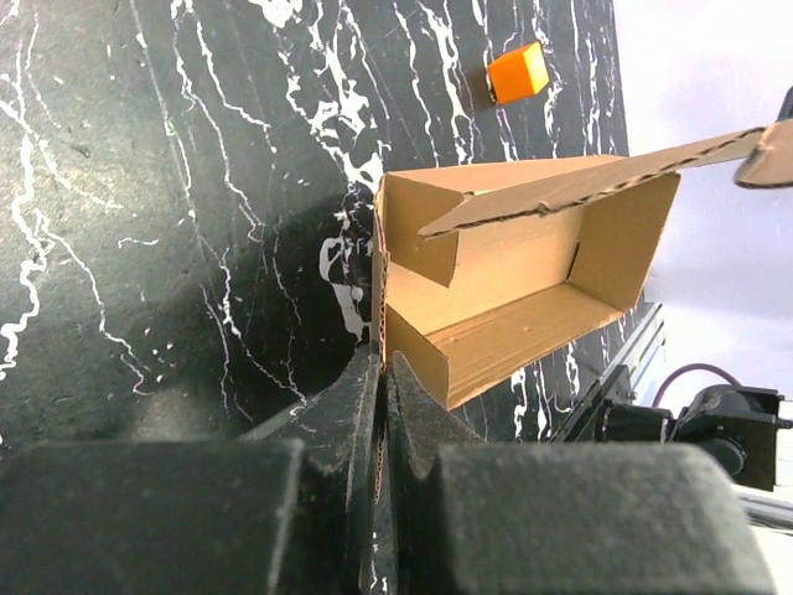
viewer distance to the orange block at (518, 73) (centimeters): 33
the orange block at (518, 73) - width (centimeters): 4
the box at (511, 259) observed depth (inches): 11
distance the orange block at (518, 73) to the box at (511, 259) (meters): 0.14
